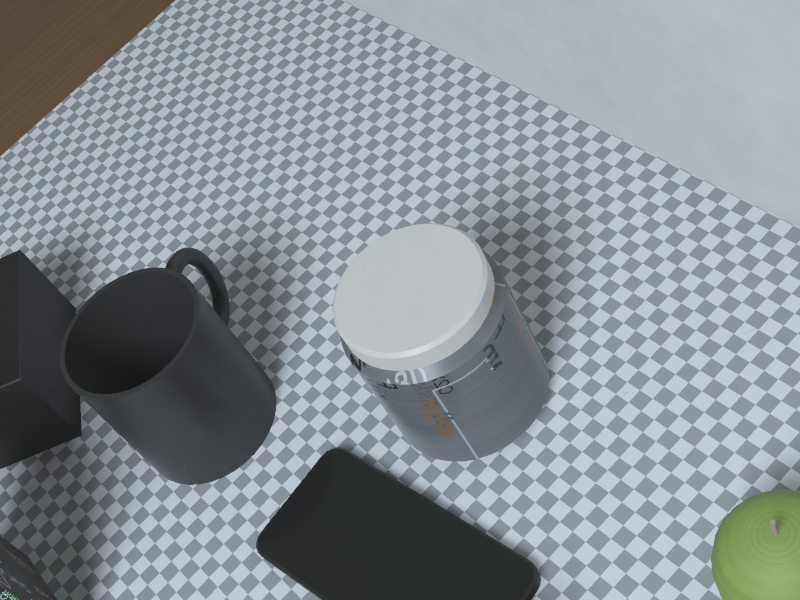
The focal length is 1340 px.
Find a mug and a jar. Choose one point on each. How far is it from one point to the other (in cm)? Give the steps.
Mug: at (193, 393), depth ~ 71.4 cm
Jar: at (441, 342), depth ~ 63.2 cm
Difference in the image plane ~ 13.4 cm
Depth difference = 71.4 - 63.2 = 8.2 cm
Distance = sqrt(difference in the image plane**2 + depth difference**2) = sqrt(13.4**2 + 8.2**2) = 15.7 cm
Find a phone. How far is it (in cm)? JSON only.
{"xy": [385, 541], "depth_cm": 69.1}
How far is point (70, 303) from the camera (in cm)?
88.8
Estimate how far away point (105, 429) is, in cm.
82.1
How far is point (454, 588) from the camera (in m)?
0.66
